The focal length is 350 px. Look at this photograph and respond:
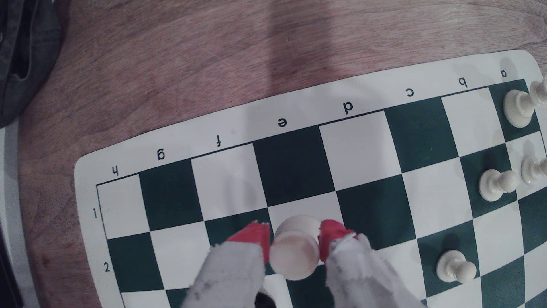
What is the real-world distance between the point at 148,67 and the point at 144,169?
0.070 m

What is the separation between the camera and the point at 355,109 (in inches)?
7.62

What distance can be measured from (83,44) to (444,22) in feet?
0.907

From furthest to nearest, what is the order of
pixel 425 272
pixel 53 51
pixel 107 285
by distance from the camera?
pixel 53 51, pixel 107 285, pixel 425 272

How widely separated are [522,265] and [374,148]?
0.432 feet

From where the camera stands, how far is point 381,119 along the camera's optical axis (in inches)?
7.52

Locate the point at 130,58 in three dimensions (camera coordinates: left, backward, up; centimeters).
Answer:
(11.2, -21.8, 7.3)

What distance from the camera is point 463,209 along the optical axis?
0.178 m

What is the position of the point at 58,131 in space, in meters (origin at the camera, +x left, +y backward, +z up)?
(0.180, -0.219, 0.023)

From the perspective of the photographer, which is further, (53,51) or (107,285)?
(53,51)

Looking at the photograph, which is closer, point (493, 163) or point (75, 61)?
point (493, 163)

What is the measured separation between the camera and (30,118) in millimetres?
228

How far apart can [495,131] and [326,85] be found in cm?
11.1

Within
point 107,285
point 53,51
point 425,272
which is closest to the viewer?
point 425,272

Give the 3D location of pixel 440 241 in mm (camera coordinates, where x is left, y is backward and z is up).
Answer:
(-87, -178, -46)

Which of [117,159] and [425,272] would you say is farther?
[117,159]

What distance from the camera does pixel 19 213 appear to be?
0.720 feet

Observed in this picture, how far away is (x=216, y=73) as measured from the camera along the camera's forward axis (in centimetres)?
20.7

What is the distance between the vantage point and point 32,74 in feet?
0.644

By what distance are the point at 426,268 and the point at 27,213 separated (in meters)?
0.306

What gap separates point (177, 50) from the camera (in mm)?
213

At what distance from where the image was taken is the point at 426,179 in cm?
18.4

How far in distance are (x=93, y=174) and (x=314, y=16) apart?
0.595 ft
